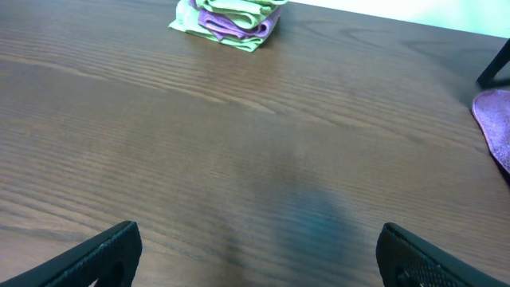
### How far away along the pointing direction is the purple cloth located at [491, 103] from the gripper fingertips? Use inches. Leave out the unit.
10.9

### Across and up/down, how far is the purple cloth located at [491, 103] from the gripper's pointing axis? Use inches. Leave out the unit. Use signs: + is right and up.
(12.8, -1.3)

